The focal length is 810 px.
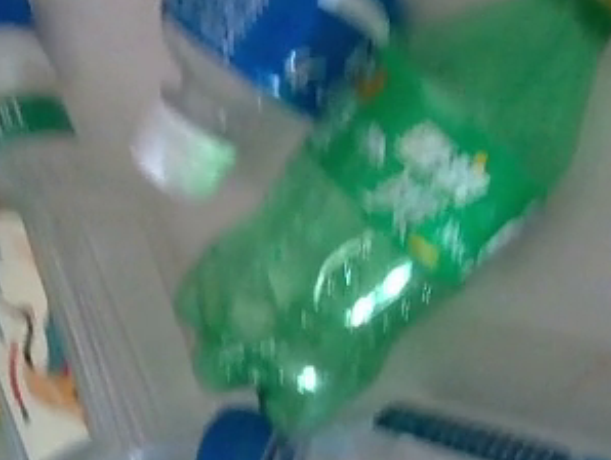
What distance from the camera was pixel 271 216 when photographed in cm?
21.9

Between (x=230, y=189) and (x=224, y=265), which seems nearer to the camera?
(x=224, y=265)

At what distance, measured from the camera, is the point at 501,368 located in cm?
24.6

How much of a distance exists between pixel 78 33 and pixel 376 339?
0.181 meters

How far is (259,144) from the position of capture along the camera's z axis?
0.279m

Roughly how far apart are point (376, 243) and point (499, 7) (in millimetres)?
69

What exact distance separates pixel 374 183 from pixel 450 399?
0.088 metres

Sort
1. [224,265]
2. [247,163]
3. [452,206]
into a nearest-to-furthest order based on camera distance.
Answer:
[452,206]
[224,265]
[247,163]

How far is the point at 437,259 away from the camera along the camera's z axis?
7.89 inches

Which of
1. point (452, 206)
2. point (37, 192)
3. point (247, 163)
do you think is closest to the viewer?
point (452, 206)

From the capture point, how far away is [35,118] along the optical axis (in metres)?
0.275

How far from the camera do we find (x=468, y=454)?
0.707ft

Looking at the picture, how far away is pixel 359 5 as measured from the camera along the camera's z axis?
215 mm

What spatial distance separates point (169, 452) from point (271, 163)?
10.0cm

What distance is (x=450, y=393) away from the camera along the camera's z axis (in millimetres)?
252

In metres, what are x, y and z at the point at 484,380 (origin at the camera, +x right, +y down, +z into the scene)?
(0.054, 0.045, 0.248)

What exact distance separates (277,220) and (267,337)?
0.102 feet

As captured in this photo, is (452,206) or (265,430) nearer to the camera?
(452,206)

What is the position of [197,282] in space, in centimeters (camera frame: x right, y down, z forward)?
(-3.1, 1.5, 23.3)

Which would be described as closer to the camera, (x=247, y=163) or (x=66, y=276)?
(x=66, y=276)

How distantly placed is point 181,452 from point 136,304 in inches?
1.86

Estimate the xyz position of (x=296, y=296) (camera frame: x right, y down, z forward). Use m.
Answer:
(-0.003, 0.017, 0.212)

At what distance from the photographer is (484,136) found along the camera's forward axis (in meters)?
0.192
